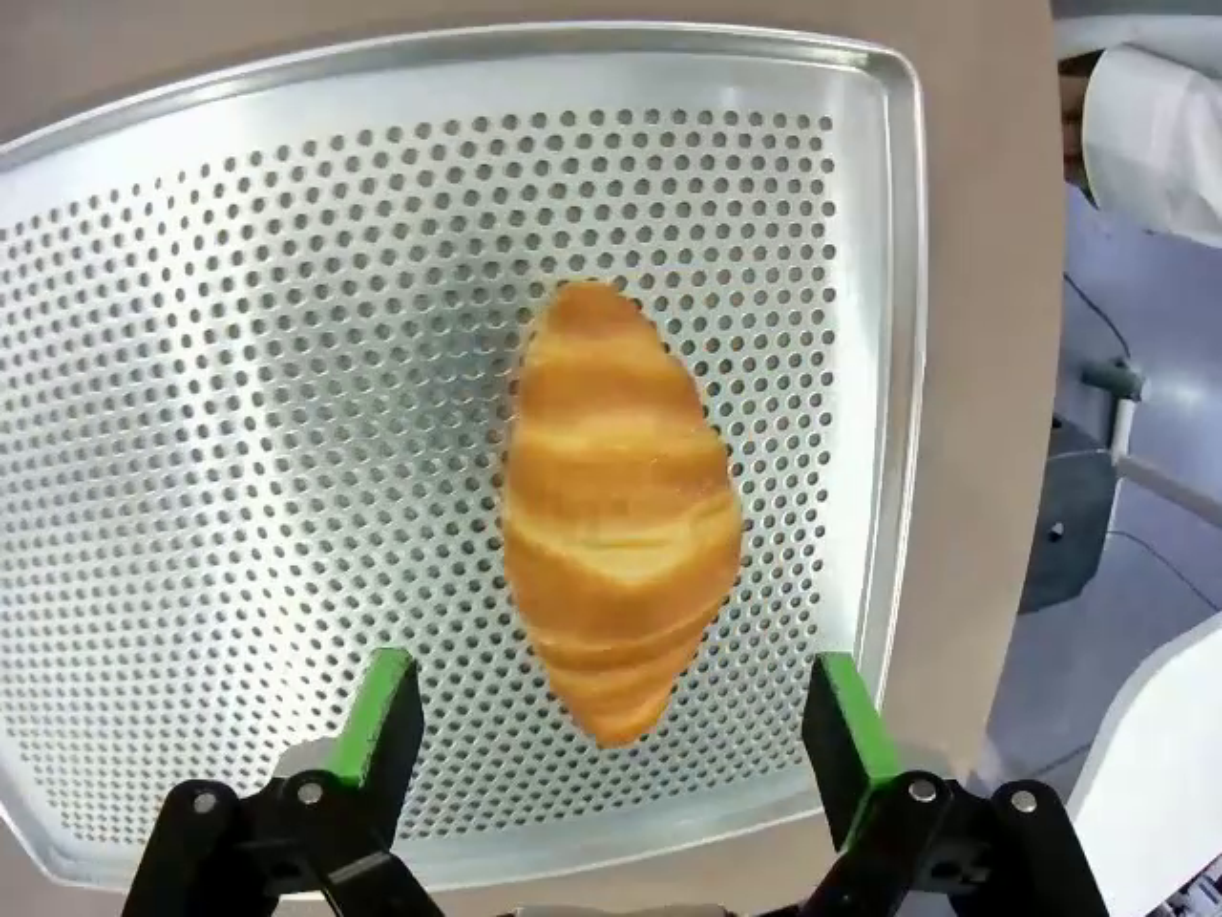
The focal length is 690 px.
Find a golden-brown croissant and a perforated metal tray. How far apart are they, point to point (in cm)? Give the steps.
Golden-brown croissant: pixel (617, 507), depth ~ 16.9 cm
Perforated metal tray: pixel (228, 381), depth ~ 18.2 cm
Gap across the image ~ 12.0 cm
Depth gap = 18.2 - 16.9 = 1.3 cm
Straight-line distance = sqrt(gap across the image**2 + depth gap**2) = sqrt(12.0**2 + 1.3**2) = 12.1 cm
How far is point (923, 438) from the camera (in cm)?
23.6
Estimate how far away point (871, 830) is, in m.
0.081
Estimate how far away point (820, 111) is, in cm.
18.9
